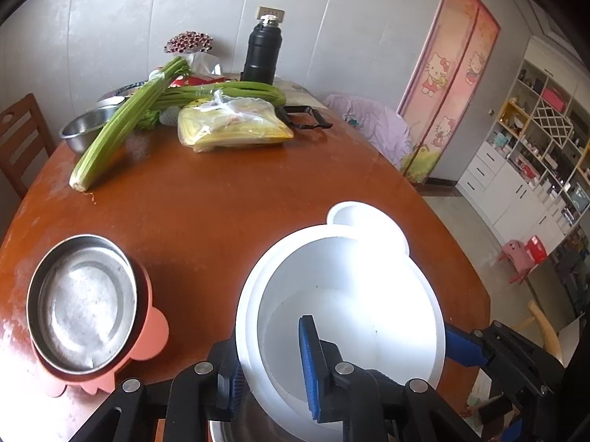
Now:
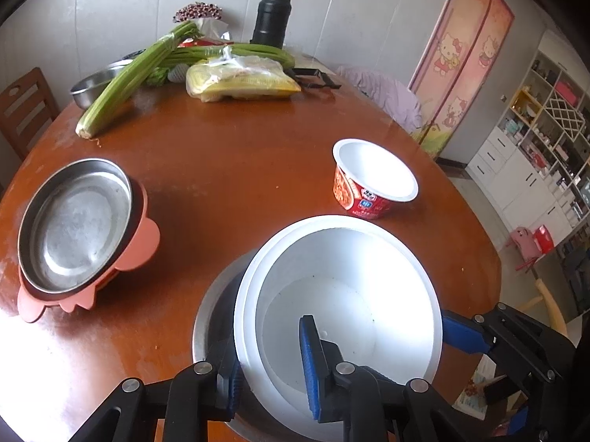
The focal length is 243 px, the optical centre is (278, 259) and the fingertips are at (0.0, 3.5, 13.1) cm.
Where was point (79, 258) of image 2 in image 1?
[90, 337]
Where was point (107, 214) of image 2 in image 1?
[112, 293]
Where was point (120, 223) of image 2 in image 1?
[127, 305]
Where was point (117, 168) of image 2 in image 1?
[116, 247]
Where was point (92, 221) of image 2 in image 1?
[99, 299]
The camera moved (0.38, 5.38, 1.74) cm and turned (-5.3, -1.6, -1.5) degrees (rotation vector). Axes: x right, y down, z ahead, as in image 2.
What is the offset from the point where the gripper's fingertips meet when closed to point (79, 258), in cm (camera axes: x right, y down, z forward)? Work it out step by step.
In image 1: (90, 337)
Lens distortion: too large to triangulate
Depth by eye ≈ 16.3 cm
Right of the camera ≈ -17.9 cm
Down from the camera ≈ 0.0 cm
From the fingertips = (right, down, depth) - fingertips = (-17.9, 0.0, 16.3) - (0.0, 3.5, 13.1) = (-17.9, -3.5, 3.2) cm
Between the fingers? no
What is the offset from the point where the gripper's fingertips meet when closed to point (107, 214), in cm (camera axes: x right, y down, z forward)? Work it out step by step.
In image 1: (112, 293)
Lens distortion: too large to triangulate
Depth by eye ≈ 18.2 cm
Right of the camera ≈ -15.9 cm
Down from the camera ≈ -4.2 cm
From the fingertips = (right, down, depth) - fingertips = (-15.9, -4.2, 18.2) - (0.0, 3.5, 13.1) = (-15.9, -7.7, 5.1) cm
Between the fingers? no
